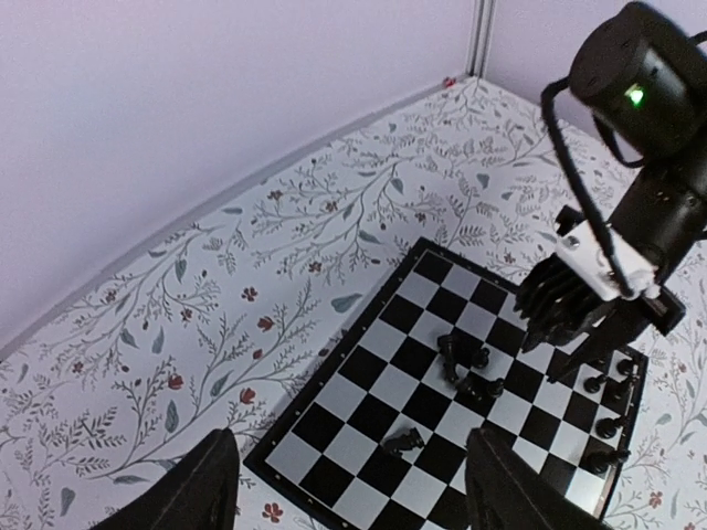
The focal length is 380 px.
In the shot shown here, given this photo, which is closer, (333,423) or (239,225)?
(333,423)

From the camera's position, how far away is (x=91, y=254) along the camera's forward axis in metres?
0.392

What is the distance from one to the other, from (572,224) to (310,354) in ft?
0.796

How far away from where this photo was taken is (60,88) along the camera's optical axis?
263 millimetres

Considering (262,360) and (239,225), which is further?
(239,225)

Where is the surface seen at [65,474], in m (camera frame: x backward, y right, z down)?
(-0.251, -0.276, 0.208)

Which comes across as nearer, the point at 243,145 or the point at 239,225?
the point at 239,225

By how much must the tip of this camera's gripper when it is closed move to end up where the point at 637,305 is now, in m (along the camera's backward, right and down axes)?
(-0.076, 0.162, -0.026)

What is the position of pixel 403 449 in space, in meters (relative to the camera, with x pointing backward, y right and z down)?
(-0.259, 0.040, 0.144)

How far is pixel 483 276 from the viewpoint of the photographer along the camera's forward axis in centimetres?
36.3

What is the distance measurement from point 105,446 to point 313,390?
0.213 metres

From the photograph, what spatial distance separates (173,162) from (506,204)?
414mm

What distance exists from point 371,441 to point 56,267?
16.00 inches

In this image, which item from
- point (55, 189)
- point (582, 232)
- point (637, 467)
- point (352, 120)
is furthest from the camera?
point (352, 120)

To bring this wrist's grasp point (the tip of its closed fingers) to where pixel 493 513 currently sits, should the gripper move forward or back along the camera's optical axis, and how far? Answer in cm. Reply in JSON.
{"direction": "back", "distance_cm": 1.8}

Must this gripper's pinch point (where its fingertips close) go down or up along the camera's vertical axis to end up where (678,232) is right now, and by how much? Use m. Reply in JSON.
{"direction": "up", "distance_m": 0.067}

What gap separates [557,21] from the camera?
0.520 m

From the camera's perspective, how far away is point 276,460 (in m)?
0.262

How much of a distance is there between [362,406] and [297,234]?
21.1 cm

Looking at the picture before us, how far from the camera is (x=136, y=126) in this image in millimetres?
349

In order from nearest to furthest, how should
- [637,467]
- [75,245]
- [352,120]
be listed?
[637,467] → [75,245] → [352,120]

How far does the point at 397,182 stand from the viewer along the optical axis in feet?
1.547

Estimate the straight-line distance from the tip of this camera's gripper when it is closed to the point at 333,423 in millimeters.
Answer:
204

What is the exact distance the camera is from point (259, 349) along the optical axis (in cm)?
33.8

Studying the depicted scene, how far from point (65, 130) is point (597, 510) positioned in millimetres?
599

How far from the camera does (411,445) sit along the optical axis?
0.257 meters

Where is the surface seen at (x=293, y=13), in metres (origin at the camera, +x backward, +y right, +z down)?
(-0.392, -0.070, -0.302)
